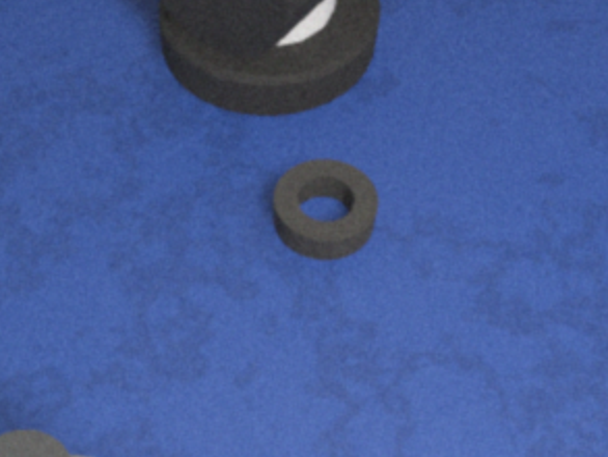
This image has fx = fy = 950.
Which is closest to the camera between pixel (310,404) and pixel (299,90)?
Pixel (310,404) is the nearer one.

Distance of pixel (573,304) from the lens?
About 21 inches.

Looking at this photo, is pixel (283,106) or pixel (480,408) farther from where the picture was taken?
Looks like pixel (283,106).

